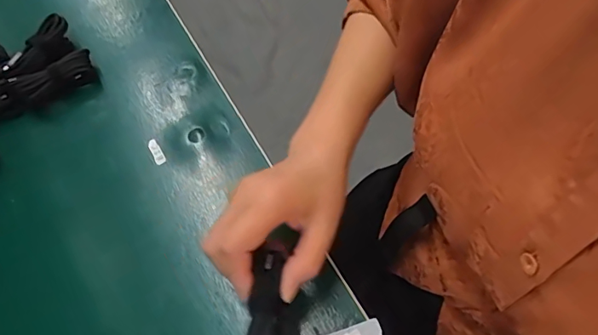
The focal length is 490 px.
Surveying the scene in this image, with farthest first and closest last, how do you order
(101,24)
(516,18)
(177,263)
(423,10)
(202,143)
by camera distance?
(101,24)
(202,143)
(177,263)
(423,10)
(516,18)

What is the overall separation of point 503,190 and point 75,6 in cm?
49.8

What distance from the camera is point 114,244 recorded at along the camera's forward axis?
0.43 meters

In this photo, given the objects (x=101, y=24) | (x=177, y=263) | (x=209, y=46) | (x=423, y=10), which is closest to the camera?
(x=423, y=10)

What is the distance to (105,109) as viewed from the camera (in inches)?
19.16

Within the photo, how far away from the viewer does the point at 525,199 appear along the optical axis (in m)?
0.25

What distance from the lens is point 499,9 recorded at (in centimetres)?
27.6

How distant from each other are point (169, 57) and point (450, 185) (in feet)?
1.08

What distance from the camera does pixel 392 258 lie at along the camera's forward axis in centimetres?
45.7

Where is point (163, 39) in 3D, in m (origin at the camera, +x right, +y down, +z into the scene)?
(-0.143, -0.135, 0.517)

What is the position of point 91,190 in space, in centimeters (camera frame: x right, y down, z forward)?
(-19.3, 2.1, 45.5)

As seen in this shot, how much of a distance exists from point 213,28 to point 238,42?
0.280 feet

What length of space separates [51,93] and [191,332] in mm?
275

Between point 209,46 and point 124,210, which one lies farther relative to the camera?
point 209,46

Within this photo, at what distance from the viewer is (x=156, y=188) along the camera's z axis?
17.51 inches

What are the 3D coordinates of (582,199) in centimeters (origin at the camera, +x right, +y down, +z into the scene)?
(12.8, 1.4, 22.1)

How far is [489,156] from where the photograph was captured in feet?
0.89

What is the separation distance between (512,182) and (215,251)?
18.4cm

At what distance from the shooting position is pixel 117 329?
0.40 meters

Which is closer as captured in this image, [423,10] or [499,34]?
[499,34]

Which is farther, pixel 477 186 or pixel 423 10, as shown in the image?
pixel 423 10

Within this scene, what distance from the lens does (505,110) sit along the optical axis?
0.26 metres

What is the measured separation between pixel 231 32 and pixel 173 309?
4.121 ft
